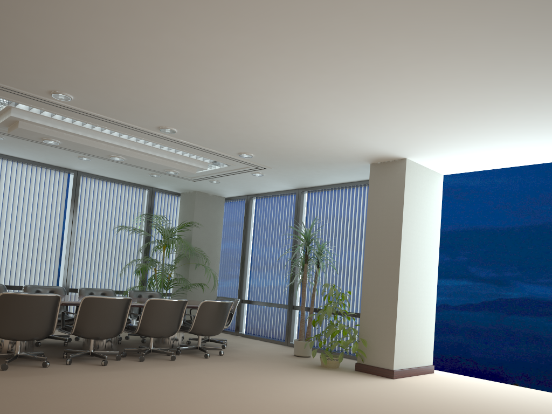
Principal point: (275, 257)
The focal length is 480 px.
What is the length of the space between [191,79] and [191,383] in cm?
317

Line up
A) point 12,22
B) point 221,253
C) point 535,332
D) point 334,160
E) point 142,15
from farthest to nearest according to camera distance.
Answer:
1. point 535,332
2. point 221,253
3. point 334,160
4. point 12,22
5. point 142,15

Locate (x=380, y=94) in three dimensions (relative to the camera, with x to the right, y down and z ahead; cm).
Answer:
(100, -156, 455)

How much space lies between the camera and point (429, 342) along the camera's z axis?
23.4 feet

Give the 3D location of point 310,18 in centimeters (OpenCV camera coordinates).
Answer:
(24, -169, 336)

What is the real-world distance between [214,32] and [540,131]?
3723 millimetres

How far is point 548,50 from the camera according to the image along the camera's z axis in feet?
11.6

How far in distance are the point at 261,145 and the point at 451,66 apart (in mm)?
3123

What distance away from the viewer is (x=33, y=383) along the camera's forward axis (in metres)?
4.70

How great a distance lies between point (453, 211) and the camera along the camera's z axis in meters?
31.1

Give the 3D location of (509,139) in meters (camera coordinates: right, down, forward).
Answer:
(2.73, -1.37, 5.54)

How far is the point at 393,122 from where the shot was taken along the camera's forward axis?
5275mm

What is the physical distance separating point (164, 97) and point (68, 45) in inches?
46.1

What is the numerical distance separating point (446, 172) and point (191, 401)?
16.7 feet

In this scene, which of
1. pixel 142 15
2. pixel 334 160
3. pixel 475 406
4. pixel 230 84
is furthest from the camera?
pixel 334 160

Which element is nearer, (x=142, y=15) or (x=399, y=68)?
(x=142, y=15)

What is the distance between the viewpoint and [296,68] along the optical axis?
4.15 metres

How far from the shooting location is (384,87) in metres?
4.39

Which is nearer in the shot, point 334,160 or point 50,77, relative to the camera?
point 50,77

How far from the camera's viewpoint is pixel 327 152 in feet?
21.8

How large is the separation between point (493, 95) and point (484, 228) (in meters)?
28.4

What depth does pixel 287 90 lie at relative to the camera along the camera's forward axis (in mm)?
4632

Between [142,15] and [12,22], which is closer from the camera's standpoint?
[142,15]
